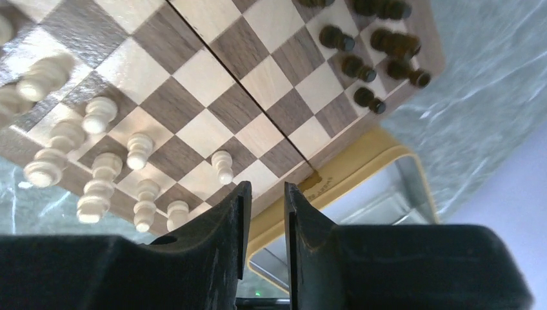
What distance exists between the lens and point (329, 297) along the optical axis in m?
0.041

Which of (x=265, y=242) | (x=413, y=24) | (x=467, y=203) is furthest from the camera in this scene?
(x=467, y=203)

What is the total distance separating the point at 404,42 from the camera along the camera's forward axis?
0.180m

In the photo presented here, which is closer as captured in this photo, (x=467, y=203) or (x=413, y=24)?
(x=413, y=24)

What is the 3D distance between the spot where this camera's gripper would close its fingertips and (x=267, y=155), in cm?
8.5

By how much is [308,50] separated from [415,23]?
0.286 feet

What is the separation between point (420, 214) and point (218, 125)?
0.954 feet

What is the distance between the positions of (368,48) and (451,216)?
35.3 cm

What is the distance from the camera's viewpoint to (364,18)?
0.195 meters

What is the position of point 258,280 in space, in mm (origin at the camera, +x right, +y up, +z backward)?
(-26, -168, -369)

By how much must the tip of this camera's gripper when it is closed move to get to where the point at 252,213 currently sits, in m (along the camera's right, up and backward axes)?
(-0.019, -0.038, -0.115)

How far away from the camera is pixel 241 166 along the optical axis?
231 millimetres

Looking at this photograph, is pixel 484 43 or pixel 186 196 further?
pixel 484 43

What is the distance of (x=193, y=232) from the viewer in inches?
3.11

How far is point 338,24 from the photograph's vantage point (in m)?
0.192

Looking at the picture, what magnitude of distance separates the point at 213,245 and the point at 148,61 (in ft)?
0.467

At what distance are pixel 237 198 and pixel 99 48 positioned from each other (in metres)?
0.124

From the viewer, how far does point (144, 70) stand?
0.561ft

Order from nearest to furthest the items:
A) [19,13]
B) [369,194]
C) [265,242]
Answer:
[19,13] → [265,242] → [369,194]

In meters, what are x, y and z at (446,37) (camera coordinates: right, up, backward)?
(0.154, 0.106, -0.254)

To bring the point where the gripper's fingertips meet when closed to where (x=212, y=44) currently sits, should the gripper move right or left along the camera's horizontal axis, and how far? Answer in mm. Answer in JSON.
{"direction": "left", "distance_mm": 36}

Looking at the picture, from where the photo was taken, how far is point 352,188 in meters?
0.237

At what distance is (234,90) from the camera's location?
0.195 metres

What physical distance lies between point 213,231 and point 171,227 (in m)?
0.178

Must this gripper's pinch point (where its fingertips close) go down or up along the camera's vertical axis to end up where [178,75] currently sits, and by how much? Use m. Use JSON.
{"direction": "up", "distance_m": 0.068}

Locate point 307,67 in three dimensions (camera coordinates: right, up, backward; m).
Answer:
(0.021, 0.062, -0.202)

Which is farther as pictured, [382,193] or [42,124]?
[382,193]
